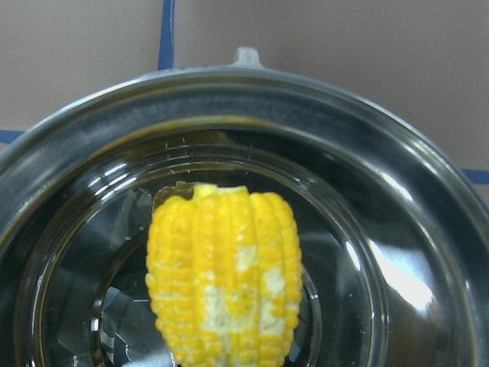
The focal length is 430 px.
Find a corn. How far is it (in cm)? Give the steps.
Position in the image: (225, 282)
Edge pixels: (155, 313), (298, 321)
Span in pixels = sqrt((298 - 155)**2 + (321 - 313)**2) = 143 px
True span ~ 4.5 cm
Distance from the camera = focal length * true span / span in pixels = 430 * 4.5 / 143 = 13.5 cm
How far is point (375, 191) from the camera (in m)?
0.186
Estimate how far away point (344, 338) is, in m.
0.243
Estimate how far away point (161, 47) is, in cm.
28.7
